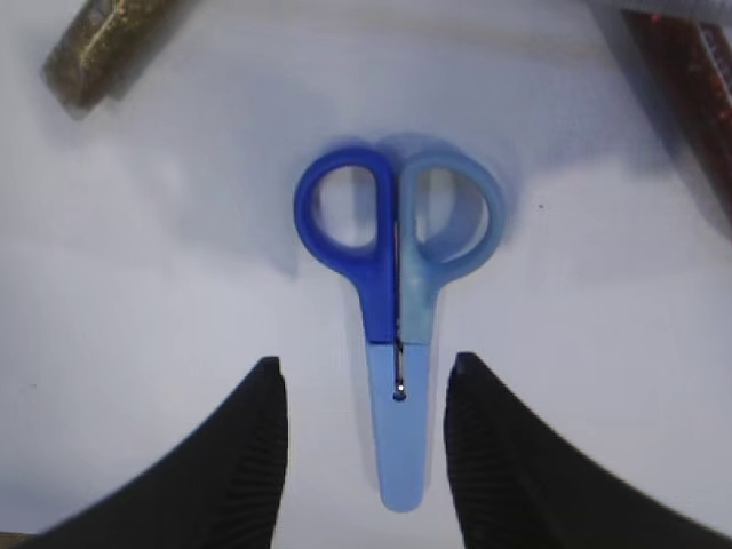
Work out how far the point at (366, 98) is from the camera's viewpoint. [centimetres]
Looks like 13.7cm.
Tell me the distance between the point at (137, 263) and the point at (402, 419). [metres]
Roughly 0.093m.
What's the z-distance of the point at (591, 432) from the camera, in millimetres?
177mm from the camera.
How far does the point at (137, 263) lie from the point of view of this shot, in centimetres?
Maybe 16.6cm.
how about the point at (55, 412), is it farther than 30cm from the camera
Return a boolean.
False
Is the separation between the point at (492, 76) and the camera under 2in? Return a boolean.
False
